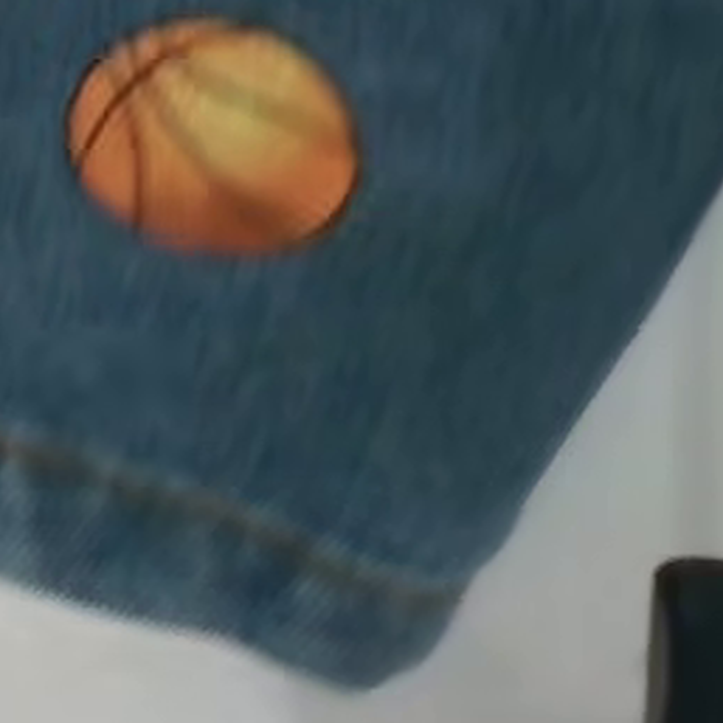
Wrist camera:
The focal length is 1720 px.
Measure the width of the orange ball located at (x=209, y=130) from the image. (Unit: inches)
1.1 inches
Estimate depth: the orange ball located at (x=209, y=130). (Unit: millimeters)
172 millimeters
